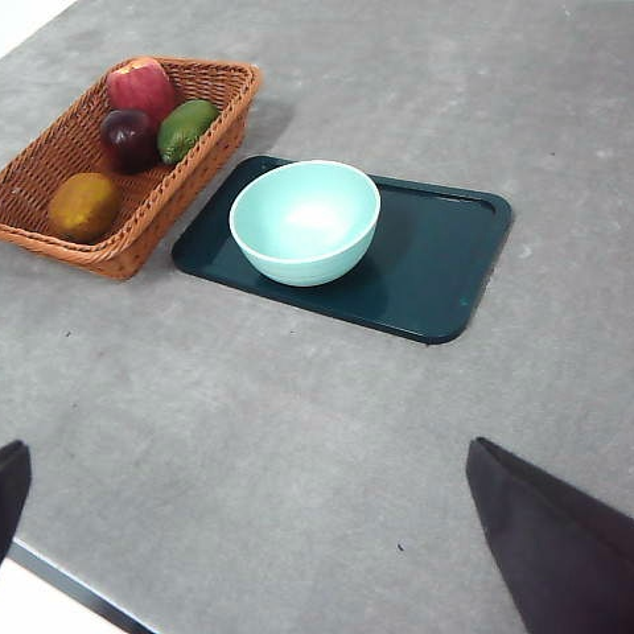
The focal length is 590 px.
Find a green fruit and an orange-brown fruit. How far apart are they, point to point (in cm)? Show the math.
Green fruit: pixel (185, 128), depth ≈ 58.0 cm
Orange-brown fruit: pixel (85, 204), depth ≈ 54.0 cm
Gap in the image plane ≈ 11.8 cm
Depth gap = 58.0 - 54.0 = 4.0 cm
Distance = sqrt(gap in the image plane^2 + depth gap^2) = sqrt(11.8^2 + 4.0^2) = 12.5 cm
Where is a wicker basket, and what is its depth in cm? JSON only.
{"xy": [27, 211], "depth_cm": 60.1}
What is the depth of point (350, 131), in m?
0.620
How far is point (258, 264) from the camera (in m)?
0.459
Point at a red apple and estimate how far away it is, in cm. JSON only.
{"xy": [140, 89], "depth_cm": 62.2}
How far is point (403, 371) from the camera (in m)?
0.428
